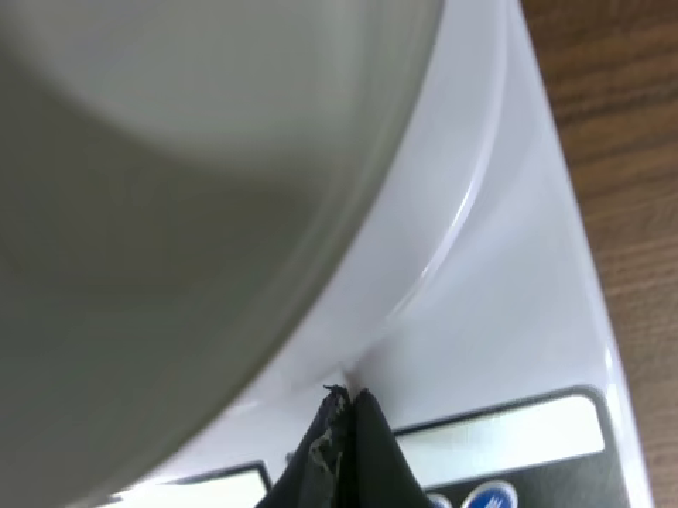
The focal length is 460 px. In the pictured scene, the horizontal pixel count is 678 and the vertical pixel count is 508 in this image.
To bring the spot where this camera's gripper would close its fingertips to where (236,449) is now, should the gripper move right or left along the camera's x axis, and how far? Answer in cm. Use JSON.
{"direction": "left", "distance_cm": 2.6}

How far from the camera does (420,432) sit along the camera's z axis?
0.317ft

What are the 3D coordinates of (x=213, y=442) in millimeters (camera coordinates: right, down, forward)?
(-28, 42, 104)

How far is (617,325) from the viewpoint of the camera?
0.109 m

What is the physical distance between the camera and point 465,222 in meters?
0.091

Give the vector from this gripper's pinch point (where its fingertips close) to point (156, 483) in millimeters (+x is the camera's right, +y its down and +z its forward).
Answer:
(-45, 18, 10)

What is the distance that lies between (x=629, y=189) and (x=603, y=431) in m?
0.057

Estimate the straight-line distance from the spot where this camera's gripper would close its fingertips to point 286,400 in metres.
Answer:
0.016

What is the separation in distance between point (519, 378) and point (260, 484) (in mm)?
62

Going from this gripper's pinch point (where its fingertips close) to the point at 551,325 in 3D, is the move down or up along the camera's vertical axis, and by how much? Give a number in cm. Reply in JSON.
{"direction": "up", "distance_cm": 1.9}

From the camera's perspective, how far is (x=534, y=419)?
0.093 metres

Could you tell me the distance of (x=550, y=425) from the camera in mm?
93

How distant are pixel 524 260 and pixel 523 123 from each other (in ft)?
0.089

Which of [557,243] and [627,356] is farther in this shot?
[627,356]

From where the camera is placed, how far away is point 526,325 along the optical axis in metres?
0.091

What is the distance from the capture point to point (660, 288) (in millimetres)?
107

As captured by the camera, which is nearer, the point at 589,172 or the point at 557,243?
the point at 557,243

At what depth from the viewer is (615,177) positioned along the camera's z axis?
0.355 ft

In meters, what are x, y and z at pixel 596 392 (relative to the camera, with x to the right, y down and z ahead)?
(0.052, 0.028, 0.090)

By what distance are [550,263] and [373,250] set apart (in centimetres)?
3.5

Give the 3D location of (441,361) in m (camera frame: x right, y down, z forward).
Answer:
(0.021, 0.022, 0.094)

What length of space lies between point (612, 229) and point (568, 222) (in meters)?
0.029

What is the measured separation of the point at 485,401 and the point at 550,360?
1.6 cm

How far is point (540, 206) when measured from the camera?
3.50 inches
